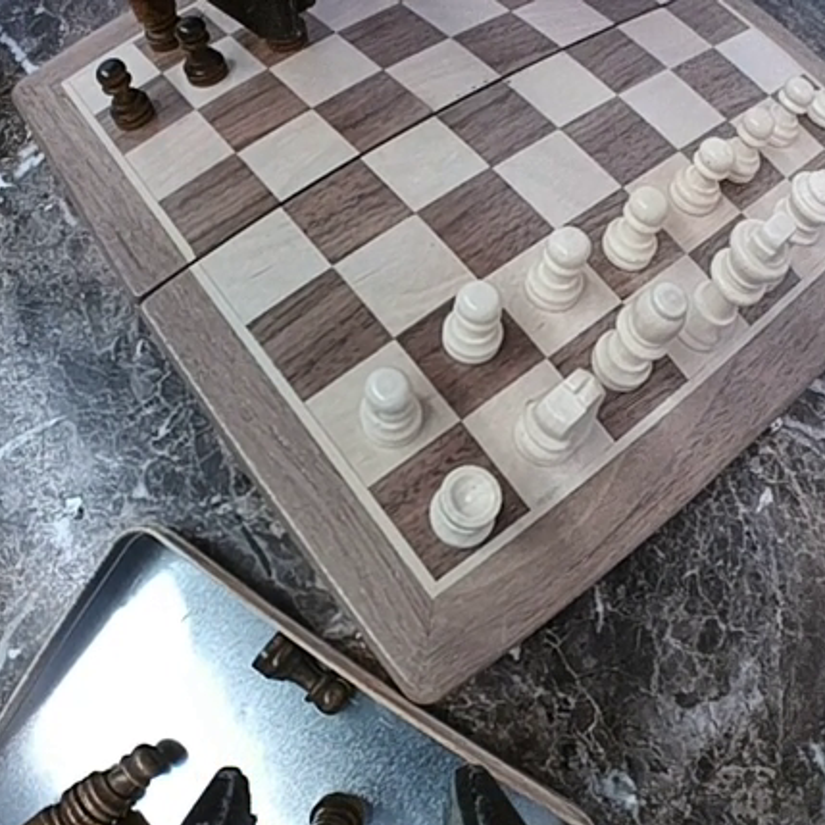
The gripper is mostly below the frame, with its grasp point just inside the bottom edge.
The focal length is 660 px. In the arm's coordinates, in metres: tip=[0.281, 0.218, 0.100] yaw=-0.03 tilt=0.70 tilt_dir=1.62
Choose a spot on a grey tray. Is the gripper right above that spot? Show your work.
Grey tray: at (145, 645)
Going straight down, the gripper lands at: (374, 721)
Offset right in the image ≈ -0.070 m
Offset up in the image ≈ 0.021 m
Image right, in the arm's axes = (cos(yaw), sin(yaw)) = (cos(-0.03), sin(-0.03)) = (1.000, -0.030)
Image up, in the arm's axes = (-sin(yaw), cos(yaw)) = (0.030, 1.000)
Move = offset right * image right + offset up * image up = -0.070 * (1.000, -0.030) + 0.021 * (0.030, 1.000) = (-0.069, 0.023) m
Target = tip + move = (0.281, 0.218) + (-0.069, 0.023) = (0.212, 0.241) m
Length of the move = sqrt((-0.069)^2 + 0.023^2) = 0.073 m
Lined up (within 0.02 m)? 0.073 >= 0.02, so no
